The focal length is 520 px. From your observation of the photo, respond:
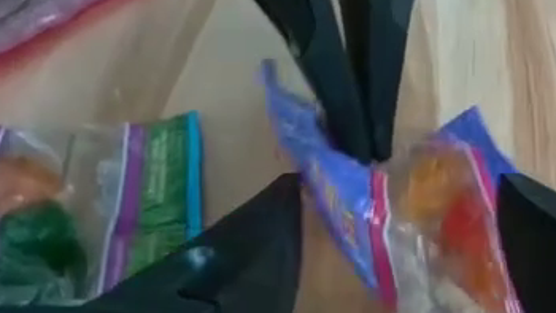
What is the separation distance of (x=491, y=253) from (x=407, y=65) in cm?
7.8

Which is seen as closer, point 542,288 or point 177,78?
point 542,288

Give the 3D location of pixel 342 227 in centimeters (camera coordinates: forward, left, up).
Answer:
(13.1, -1.6, -1.8)

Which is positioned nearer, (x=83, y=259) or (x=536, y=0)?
(x=83, y=259)

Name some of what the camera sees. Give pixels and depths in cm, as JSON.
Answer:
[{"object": "teal-green packet", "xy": [51, 212], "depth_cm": 13.8}]

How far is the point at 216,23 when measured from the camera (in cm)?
19.5

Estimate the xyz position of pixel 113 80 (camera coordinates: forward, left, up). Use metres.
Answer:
(0.178, 0.053, 0.025)

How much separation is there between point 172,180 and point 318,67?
0.161ft

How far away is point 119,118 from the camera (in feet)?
0.55

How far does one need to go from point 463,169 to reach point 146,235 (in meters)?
0.08

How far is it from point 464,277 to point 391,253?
18 mm

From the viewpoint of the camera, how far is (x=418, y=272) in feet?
0.40

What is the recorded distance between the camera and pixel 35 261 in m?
0.13

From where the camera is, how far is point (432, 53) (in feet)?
0.58

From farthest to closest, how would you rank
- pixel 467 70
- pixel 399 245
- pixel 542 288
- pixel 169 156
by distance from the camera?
pixel 467 70, pixel 169 156, pixel 399 245, pixel 542 288

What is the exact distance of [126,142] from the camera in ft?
0.51

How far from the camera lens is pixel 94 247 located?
0.13 meters

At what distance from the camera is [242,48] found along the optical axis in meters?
0.19
